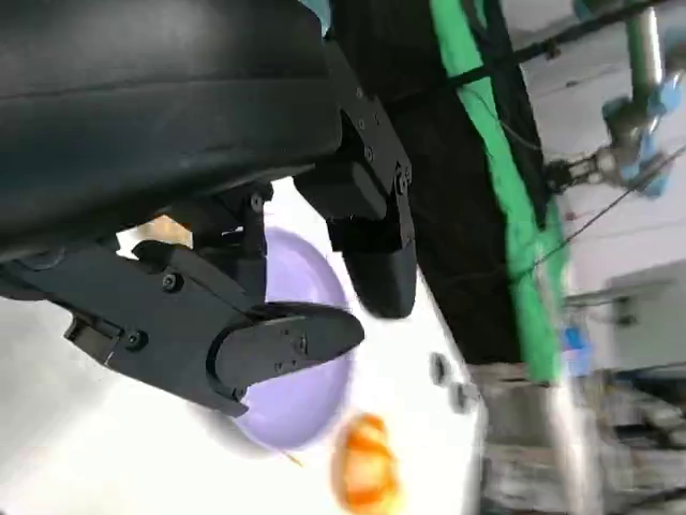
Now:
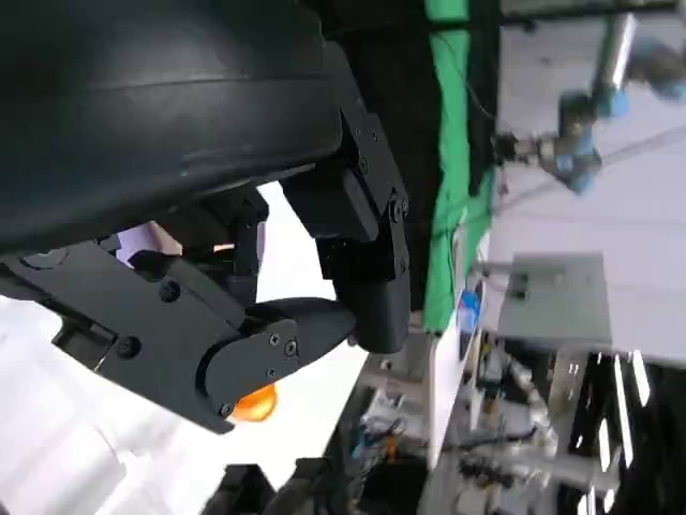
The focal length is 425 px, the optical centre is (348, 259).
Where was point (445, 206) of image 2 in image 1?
[517, 246]
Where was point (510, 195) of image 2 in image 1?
[581, 220]
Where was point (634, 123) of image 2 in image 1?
out of view
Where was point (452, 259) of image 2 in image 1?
[540, 298]
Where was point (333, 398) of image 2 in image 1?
[455, 476]
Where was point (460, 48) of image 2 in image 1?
[487, 92]
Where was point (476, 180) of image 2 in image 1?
[541, 213]
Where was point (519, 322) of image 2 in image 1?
[637, 351]
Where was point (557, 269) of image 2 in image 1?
[662, 283]
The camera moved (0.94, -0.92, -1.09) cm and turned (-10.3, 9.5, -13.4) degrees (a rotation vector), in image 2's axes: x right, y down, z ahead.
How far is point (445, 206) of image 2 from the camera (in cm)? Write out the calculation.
Match in image 1: (517, 246)
Lens distortion: small
With the camera's turn undone = (517, 246) rotated by (10.3, -9.5, 13.4) degrees = (449, 202)
Parallax in x = 449 - 445 = 4 px, too small to triangulate
Depth by eye: about 102.1 cm
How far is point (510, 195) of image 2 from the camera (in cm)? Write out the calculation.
Match in image 1: (581, 220)
Lens distortion: small
With the camera's turn undone = (581, 220) rotated by (10.3, -9.5, 13.4) degrees = (512, 192)
Parallax in y = 192 - 195 = -3 px, too small to triangulate
Depth by eye: about 195.9 cm
